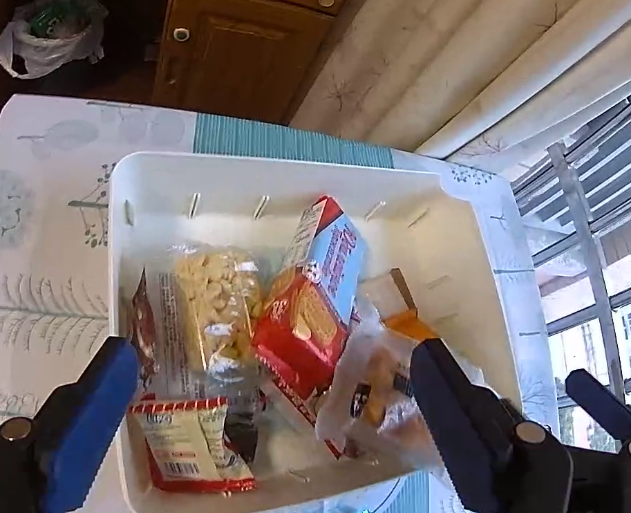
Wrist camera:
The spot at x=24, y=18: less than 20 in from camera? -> no
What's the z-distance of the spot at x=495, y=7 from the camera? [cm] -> ~34.2 cm
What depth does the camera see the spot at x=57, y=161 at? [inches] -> ~12.9 in
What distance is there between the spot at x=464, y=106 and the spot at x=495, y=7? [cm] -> ~12.6 cm
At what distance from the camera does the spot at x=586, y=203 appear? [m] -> ~0.543 m
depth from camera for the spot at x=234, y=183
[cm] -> ~32.9 cm
